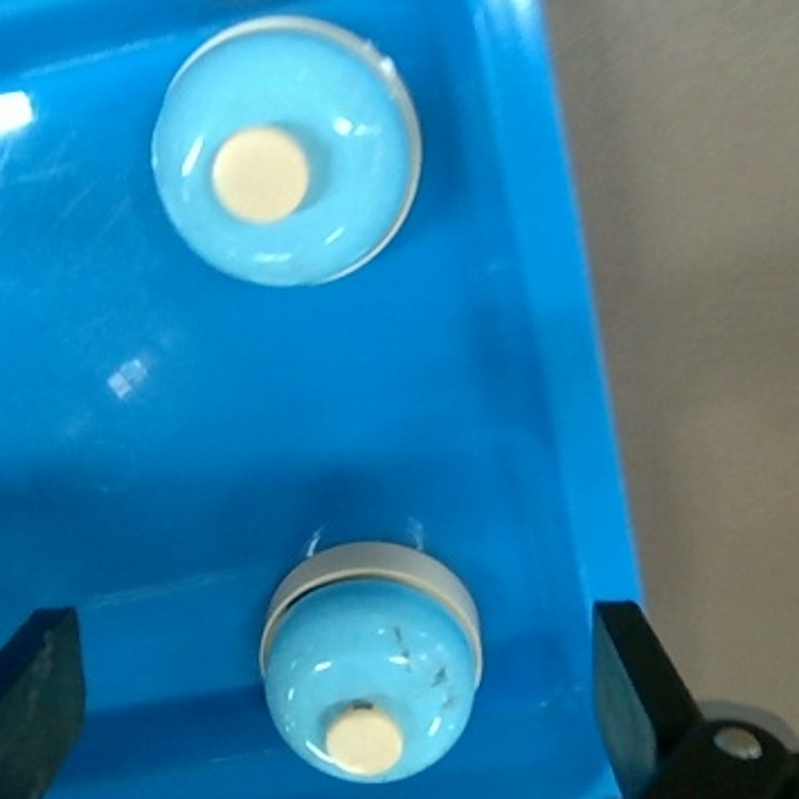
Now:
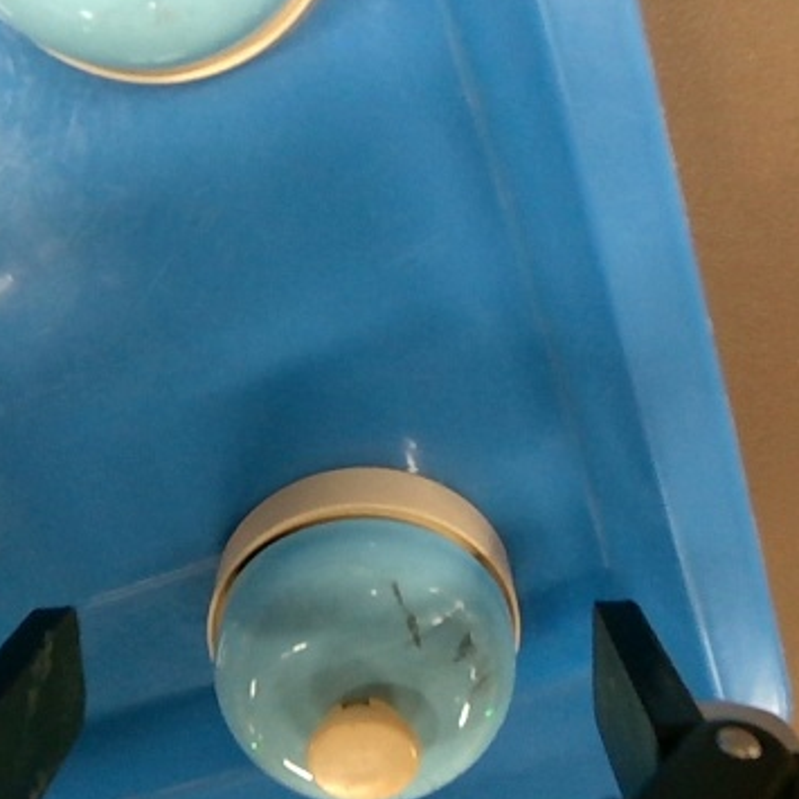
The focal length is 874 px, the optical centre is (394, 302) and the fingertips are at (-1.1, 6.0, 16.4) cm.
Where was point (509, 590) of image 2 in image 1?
[476, 639]
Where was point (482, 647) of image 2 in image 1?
[452, 678]
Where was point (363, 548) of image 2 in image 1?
[377, 600]
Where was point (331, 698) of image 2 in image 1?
[346, 703]
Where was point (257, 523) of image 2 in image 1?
[305, 572]
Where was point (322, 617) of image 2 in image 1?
[345, 646]
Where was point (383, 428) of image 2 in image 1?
[400, 513]
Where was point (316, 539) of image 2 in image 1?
[345, 590]
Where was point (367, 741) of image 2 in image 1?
[368, 734]
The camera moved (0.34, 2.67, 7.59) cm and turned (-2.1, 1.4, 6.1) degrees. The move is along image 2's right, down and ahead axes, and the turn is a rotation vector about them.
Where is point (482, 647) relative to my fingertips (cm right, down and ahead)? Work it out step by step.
Match in image 1: (452, 678)
Lens distortion: small, but the parallax is too slight for a reliable depth
Estimated depth ≈ 15.5 cm
Right of the camera = (x - centre x) × depth / focal length = (482 - 394) × 15.5 / 874 = 1.6 cm
Down from the camera = (y - centre y) × depth / focal length = (647 - 302) × 15.5 / 874 = 6.1 cm
From the fingertips = (right, down, depth) - fingertips = (1.6, 6.1, 15.5) - (-1.1, 6.0, 16.4) = (2.7, 0.1, -0.9) cm
Between the fingers? maybe
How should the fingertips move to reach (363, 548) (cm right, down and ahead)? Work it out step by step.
Match in image 1: (377, 600)
Lens distortion: small
Without the rotation = (377, 600) rotated by (2.1, -1.4, -6.1) degrees = (386, 566)
Disparity in x = 386 - 363 = 23 px
Pixels from centre = 386 - 394 = -8 px
Depth = (focal length × move right - pixels from centre × move ahead) / disparity = (874 × 0.34 - (-8) × 7.59) / 23 = (297.16 - (-60.72)) / 23 = 357.88 / 23 = 15.6 cm
Right of the camera = (x - centre x) × depth / focal length = (363 - 394) × 15.6 / 874 = -0.6 cm
Down from the camera = (y - centre y) × depth / focal length = (548 - 302) × 15.6 / 874 = 4.4 cm
From the fingertips = (right, down, depth) - fingertips = (-0.6, 4.4, 15.6) - (-1.1, 6.0, 16.4) = (0.5, -1.6, -0.8) cm
Between the fingers? maybe
